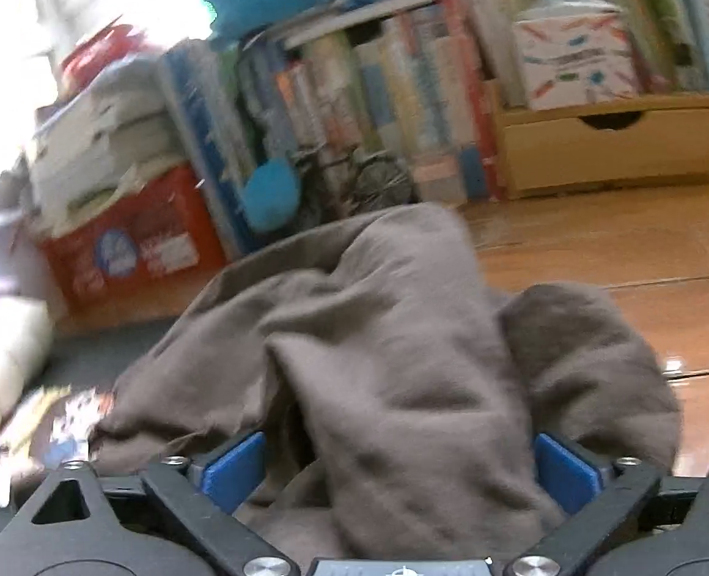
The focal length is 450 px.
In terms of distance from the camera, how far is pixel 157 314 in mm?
494

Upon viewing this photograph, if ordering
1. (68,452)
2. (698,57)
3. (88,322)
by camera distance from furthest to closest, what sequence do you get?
(88,322), (698,57), (68,452)

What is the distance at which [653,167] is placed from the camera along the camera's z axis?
1.262ft

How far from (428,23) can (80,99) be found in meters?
0.415

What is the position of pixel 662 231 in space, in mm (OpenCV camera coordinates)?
(246, -52, 306)

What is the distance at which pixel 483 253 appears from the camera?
368 millimetres

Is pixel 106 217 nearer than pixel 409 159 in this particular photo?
No

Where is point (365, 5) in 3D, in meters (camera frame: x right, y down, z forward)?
(0.003, -0.321, 0.447)

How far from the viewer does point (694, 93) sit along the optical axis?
355 millimetres

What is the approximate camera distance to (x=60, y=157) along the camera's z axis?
0.496 meters

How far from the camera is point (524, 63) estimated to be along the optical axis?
392 millimetres

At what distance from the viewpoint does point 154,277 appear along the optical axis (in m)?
0.619

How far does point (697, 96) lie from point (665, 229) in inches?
7.40

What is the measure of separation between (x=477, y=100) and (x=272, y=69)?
9.44 inches

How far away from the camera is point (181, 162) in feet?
1.764

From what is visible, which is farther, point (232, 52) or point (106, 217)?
point (106, 217)

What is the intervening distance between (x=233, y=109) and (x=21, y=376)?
39.7 centimetres

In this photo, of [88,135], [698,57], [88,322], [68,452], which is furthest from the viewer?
[88,322]

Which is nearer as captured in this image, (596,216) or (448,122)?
(596,216)

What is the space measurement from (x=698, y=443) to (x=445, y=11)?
45.1cm

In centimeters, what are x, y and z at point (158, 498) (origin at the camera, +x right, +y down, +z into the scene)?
(-3.6, 3.6, 7.0)

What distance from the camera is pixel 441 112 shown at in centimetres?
47.7

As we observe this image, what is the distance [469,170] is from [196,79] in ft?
1.127
